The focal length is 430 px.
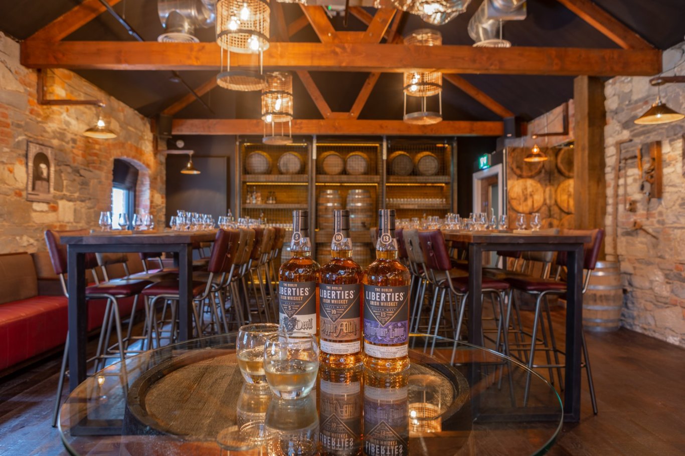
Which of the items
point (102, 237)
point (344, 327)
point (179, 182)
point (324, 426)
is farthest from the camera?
point (179, 182)

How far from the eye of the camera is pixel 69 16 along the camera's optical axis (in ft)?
15.3

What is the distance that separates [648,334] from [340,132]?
518 cm

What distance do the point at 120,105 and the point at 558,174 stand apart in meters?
6.61

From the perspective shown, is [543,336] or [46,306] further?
[46,306]

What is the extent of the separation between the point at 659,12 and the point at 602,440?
405cm

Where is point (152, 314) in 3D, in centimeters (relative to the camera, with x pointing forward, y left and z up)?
(296, 130, -60)

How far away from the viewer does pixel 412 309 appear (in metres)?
4.95

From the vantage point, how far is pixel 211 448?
64cm

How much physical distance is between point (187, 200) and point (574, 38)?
6.66 m

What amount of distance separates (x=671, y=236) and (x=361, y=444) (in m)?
4.75

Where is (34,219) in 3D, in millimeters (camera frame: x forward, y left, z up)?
(4531, 3220, 92)

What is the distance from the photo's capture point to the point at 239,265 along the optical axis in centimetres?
344

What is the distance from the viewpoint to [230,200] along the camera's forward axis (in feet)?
26.7

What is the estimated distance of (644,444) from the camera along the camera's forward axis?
2.22m

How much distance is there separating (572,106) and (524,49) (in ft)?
5.88

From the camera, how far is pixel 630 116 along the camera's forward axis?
475 cm

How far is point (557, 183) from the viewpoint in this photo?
6.46 meters

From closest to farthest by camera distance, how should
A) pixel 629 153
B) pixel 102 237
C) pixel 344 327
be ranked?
1. pixel 344 327
2. pixel 102 237
3. pixel 629 153

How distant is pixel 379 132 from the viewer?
753cm

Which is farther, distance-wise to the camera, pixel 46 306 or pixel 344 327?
pixel 46 306

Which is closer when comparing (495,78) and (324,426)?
(324,426)

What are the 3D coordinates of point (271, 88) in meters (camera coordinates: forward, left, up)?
(5.21, 0.85, 1.68)
